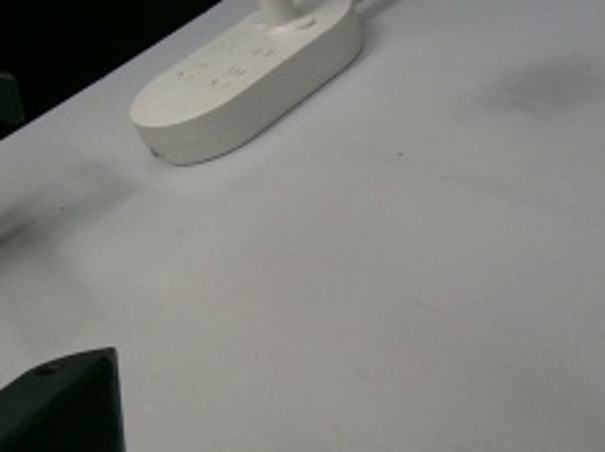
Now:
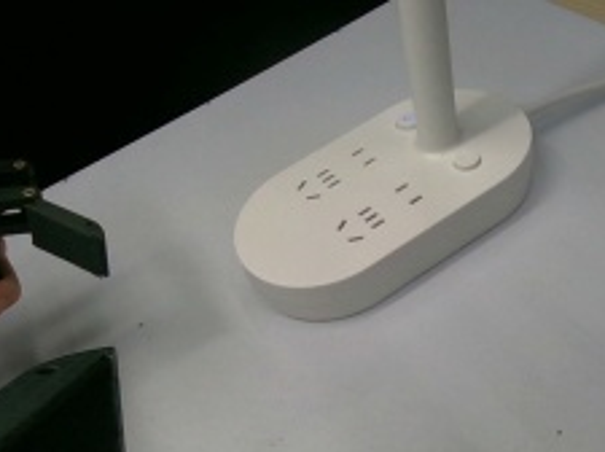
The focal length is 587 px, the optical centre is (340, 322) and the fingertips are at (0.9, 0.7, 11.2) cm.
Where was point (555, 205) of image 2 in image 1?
[385, 50]
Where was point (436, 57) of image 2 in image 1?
out of view
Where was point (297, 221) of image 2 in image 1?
[177, 90]
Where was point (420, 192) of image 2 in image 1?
[272, 48]
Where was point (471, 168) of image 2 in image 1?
[309, 26]
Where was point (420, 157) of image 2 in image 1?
[271, 31]
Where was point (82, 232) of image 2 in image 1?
out of view
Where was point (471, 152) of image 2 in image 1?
[308, 18]
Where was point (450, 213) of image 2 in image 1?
[297, 51]
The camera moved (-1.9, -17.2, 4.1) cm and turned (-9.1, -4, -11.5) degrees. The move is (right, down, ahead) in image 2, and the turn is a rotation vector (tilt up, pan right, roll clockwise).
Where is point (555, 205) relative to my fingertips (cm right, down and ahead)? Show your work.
Match in image 1: (385, 50)
Lens distortion: small
Without the rotation = (385, 50) rotated by (9.1, 4, 11.5) degrees = (502, -56)
Parallax in y = -56 − 205 = -261 px
Pixels from centre = -56 − 322 = -378 px
Depth = (focal length × move down − pixels from centre × move ahead) ÷ parallax = (587 × (-17.2) − (-378) × 4.1) ÷ (-261) = (-10096.4 − (-1549.8)) ÷ (-261) = -8546.6 ÷ (-261) = 32.7 cm
Right of the camera = (x − centre x) × depth ÷ focal length = (555 − 340) × 32.7 ÷ 587 = 12.0 cm
Down from the camera = (y − centre y) × depth ÷ focal length = (205 − 322) × 32.7 ÷ 587 = -6.5 cm
From the fingertips = (right, down, depth) − fingertips = (12.0, -6.5, 32.7) − (0.9, 0.7, 11.2) = (11.1, -7.2, 21.5) cm
Between the fingers? no
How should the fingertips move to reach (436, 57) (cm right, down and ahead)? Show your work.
Match in image 1: out of view, so can't triangulate
Depth ≈ 28.0 cm
Right of the camera = (x − centre x) × depth ÷ focal length = (436 − 340) × 28.0 ÷ 587 = 4.6 cm
Down from the camera = (y − centre y) × depth ÷ focal length = (57 − 322) × 28.0 ÷ 587 = -12.6 cm
From the fingertips = (right, down, depth) − fingertips = (4.6, -12.6, 28.0) − (0.9, 0.7, 11.2) = (3.7, -13.3, 16.8) cm
Between the fingers? no
